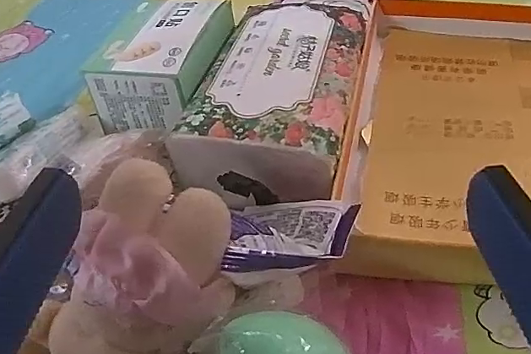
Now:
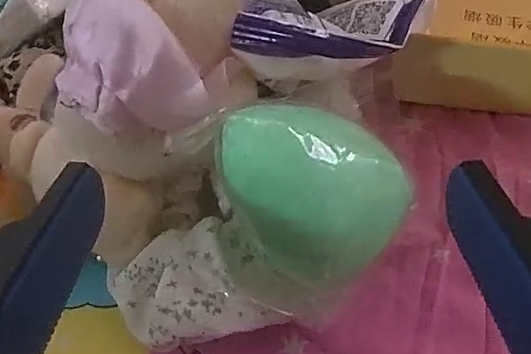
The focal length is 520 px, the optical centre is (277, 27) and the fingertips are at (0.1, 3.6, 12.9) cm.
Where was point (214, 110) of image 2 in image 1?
[211, 316]
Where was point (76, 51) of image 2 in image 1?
[97, 266]
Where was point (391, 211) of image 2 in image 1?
out of view
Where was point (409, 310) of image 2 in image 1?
out of view
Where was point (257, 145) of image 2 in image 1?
[249, 347]
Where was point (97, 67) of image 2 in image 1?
[115, 280]
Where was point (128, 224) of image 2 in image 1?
out of view
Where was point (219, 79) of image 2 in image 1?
[211, 292]
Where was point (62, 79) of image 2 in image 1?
[83, 283]
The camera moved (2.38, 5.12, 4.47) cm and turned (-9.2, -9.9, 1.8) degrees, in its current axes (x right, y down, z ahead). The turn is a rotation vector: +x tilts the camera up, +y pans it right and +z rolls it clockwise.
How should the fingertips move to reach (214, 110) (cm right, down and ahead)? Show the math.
Same point in image 1: (211, 316)
Lens distortion: too large to triangulate
Depth by eye ≈ 12.9 cm
Right of the camera = (x - centre x) × depth / focal length = (214 - 277) × 12.9 / 520 = -1.6 cm
Down from the camera = (y - centre y) × depth / focal length = (110 - 27) × 12.9 / 520 = 2.1 cm
From the fingertips = (right, down, depth) - fingertips = (-1.6, 2.1, 12.9) - (0.1, 3.6, 12.9) = (-1.7, -1.5, 0.0) cm
Between the fingers? maybe
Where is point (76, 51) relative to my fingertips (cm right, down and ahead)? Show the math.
Same point in image 1: (97, 266)
Lens distortion: too large to triangulate
Depth by eye ≈ 13.7 cm
Right of the camera ≈ -5.6 cm
Down from the camera ≈ 0.7 cm
From the fingertips = (right, down, depth) - fingertips = (-5.6, 0.7, 13.7) - (0.1, 3.6, 12.9) = (-5.7, -2.9, 0.8) cm
Between the fingers? no
